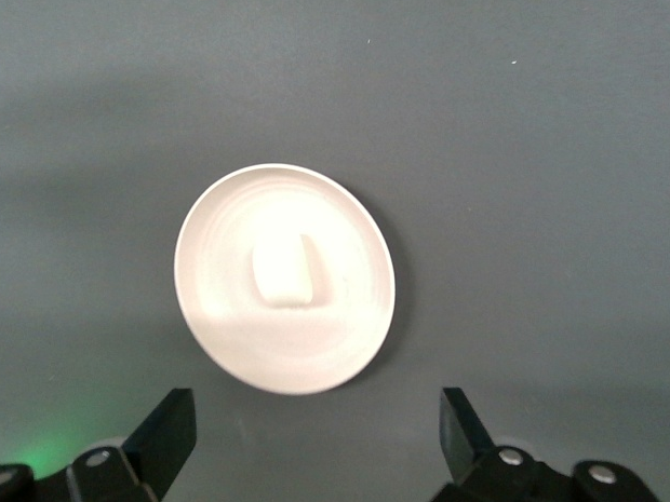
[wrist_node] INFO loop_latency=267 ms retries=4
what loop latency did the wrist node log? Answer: The logged loop latency was 267 ms.
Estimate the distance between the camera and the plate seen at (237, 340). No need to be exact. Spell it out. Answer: Three hundred eighty millimetres.
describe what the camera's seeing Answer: A round, pale dish with a small whitish object in it sits on a plain grey surface, with two black gripper fingers at the bottom edge.
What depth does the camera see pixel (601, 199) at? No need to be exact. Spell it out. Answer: Two hundred ninety-five millimetres.
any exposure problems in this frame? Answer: Yes, the middle is overexposed and detail there is washed out.
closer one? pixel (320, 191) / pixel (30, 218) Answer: Pixel (320, 191).
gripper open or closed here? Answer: Open, fingers wide apart
